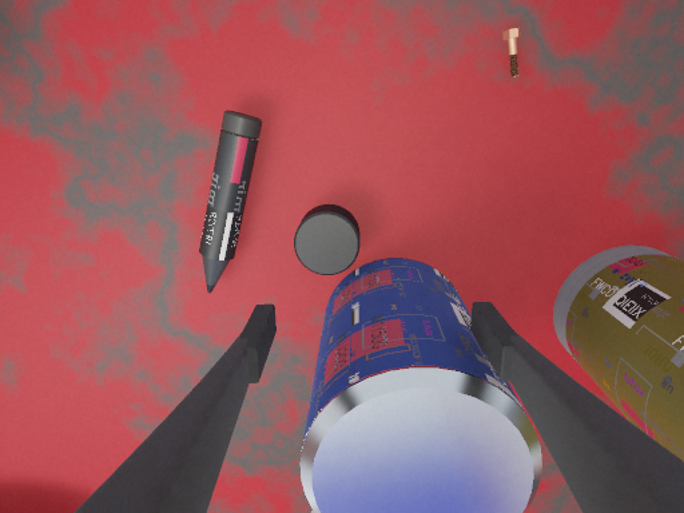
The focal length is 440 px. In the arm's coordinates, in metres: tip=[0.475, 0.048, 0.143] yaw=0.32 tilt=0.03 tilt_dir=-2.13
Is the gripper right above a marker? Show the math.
Marker: at (229, 193)
Spot straight below the gripper: (368, 248)
Error right in the image ≈ -0.064 m
Error up in the image ≈ 0.032 m
Image right, in the arm's axes = (cos(yaw), sin(yaw)) = (cos(0.32), sin(0.32)) = (0.949, 0.315)
Image up, in the arm's axes = (-sin(yaw), cos(yaw)) = (-0.315, 0.949)
Move = error right × image right + error up × image up = -0.064 × (0.949, 0.315) + 0.032 × (-0.315, 0.949) = (-0.071, 0.010) m
Target = tip + move = (0.475, 0.048) + (-0.071, 0.010) = (0.404, 0.058) m
Distance to move = √((-0.071)² + 0.010²) = 0.072 m
Lined up (within 0.02 m)? 0.072 ≥ 0.02, so no
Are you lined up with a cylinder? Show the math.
Cylinder: at (327, 239)
Spot straight below the gripper: (368, 248)
Error right in the image ≈ -0.019 m
Error up in the image ≈ 0.010 m
Image right, in the arm's axes = (cos(yaw), sin(yaw)) = (cos(0.32), sin(0.32)) = (0.949, 0.315)
Image up, in the arm's axes = (-sin(yaw), cos(yaw)) = (-0.315, 0.949)
Move = error right × image right + error up × image up = -0.019 × (0.949, 0.315) + 0.010 × (-0.315, 0.949) = (-0.021, 0.004) m
Target = tip + move = (0.475, 0.048) + (-0.021, 0.004) = (0.454, 0.052) m
Distance to move = √((-0.021)² + 0.004²) = 0.021 m
Lined up (within 0.02 m)? 0.021 ≥ 0.02, so no
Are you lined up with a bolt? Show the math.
Bolt: at (512, 48)
Spot straight below the gripper: (368, 248)
Error right in the image ≈ 0.062 m
Error up in the image ≈ 0.091 m
Image right, in the arm's axes = (cos(yaw), sin(yaw)) = (cos(0.32), sin(0.32)) = (0.949, 0.315)
Image up, in the arm's axes = (-sin(yaw), cos(yaw)) = (-0.315, 0.949)
Move = error right × image right + error up × image up = 0.062 × (0.949, 0.315) + 0.091 × (-0.315, 0.949) = (0.030, 0.106) m
Target = tip + move = (0.475, 0.048) + (0.030, 0.106) = (0.505, 0.154) m
Distance to move = √(0.030² + 0.106²) = 0.110 m
Lined up (within 0.02 m)? 0.110 ≥ 0.02, so no
